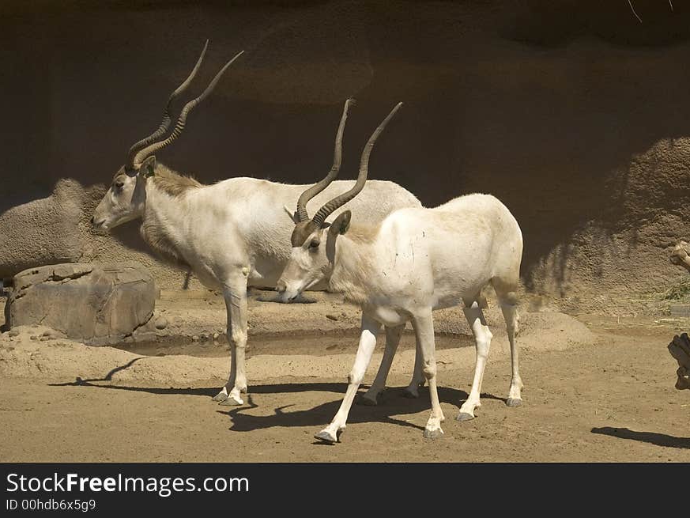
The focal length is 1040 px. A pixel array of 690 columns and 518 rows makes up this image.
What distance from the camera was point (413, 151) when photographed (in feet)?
43.3

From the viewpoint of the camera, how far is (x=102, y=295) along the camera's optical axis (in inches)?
394

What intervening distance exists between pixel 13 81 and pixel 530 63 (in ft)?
21.1

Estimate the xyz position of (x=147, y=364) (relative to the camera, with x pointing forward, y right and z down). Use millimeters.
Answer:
(8782, -1665, 886)

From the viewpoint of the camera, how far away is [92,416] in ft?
24.1

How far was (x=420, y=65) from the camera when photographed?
12.7m

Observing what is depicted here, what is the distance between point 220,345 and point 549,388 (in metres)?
3.49

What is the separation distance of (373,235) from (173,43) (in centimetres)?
697

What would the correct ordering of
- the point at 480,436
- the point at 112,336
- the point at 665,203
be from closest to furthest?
the point at 480,436, the point at 112,336, the point at 665,203

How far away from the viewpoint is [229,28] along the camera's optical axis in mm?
12774

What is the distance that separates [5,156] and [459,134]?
570cm

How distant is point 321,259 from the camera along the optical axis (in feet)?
21.5

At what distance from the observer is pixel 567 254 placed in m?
12.5

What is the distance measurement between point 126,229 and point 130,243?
19cm

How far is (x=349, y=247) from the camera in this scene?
6.64 m

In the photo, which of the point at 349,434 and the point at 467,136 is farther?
the point at 467,136

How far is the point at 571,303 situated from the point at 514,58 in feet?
9.74

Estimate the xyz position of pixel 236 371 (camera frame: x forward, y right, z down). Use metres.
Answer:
(8.10, -0.84, 0.87)

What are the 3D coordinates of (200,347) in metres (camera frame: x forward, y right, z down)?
(10.15, -1.41, 0.86)

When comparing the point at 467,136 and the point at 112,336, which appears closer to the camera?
the point at 112,336

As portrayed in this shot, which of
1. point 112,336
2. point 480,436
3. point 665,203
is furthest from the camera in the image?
point 665,203

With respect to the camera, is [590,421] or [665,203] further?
[665,203]

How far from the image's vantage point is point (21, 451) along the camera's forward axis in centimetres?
634
